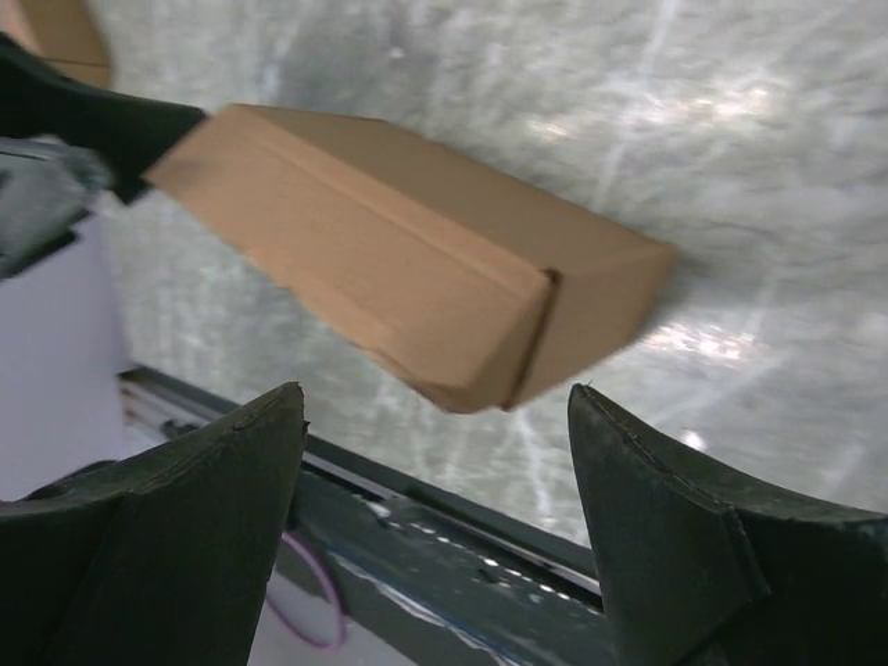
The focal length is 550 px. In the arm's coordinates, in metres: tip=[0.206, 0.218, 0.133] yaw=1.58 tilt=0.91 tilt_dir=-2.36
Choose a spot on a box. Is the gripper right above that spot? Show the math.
Box: at (479, 285)
Spot straight below the gripper: (440, 395)
Offset right in the image ≈ -0.003 m
Offset up in the image ≈ 0.028 m
Image right, in the arm's axes = (cos(yaw), sin(yaw)) = (cos(1.58), sin(1.58)) = (-0.009, 1.000)
Image up, in the arm's axes = (-sin(yaw), cos(yaw)) = (-1.000, -0.009)
Move = offset right · image right + offset up · image up = -0.003 · (-0.009, 1.000) + 0.028 · (-1.000, -0.009) = (-0.028, -0.003) m
New position = tip + move = (0.206, 0.218) + (-0.028, -0.003) = (0.178, 0.215) m
Length of the move = √((-0.028)² + (-0.003)²) = 0.028 m
Lined up (within 0.02 m)? 0.028 ≥ 0.02, so no
